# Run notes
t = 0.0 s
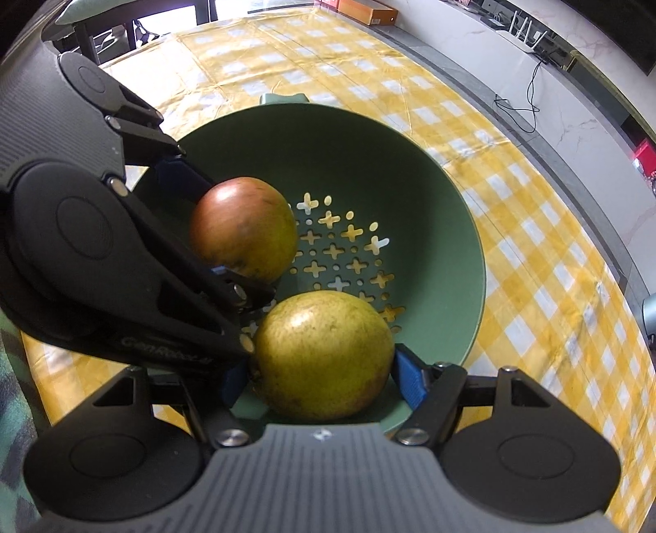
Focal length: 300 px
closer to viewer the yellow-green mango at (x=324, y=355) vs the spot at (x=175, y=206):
The yellow-green mango at (x=324, y=355)
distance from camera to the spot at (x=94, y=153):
69 millimetres
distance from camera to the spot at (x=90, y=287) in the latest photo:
48 millimetres
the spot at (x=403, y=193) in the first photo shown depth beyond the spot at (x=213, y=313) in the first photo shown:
108 millimetres
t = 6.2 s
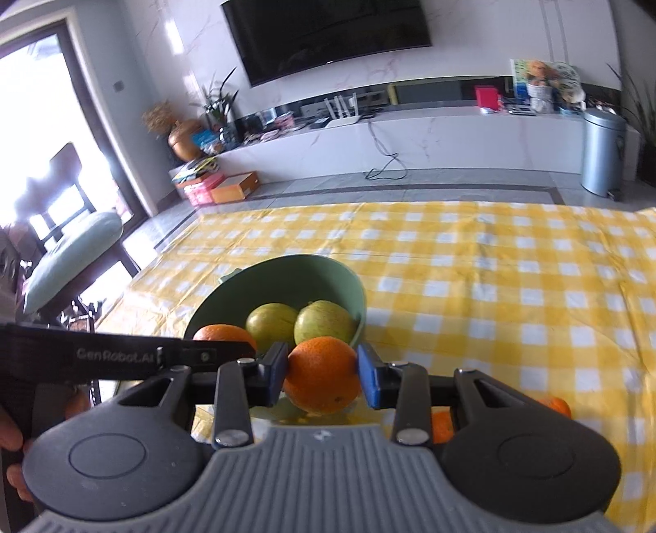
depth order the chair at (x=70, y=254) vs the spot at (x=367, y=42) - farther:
The spot at (x=367, y=42)
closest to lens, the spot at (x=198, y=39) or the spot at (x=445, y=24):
The spot at (x=445, y=24)
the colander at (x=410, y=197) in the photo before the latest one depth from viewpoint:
195 millimetres
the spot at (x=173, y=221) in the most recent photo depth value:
2234 millimetres
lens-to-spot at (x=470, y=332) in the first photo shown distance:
140 millimetres
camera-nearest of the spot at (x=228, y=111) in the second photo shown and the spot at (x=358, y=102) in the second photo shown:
The spot at (x=358, y=102) in the second photo shown
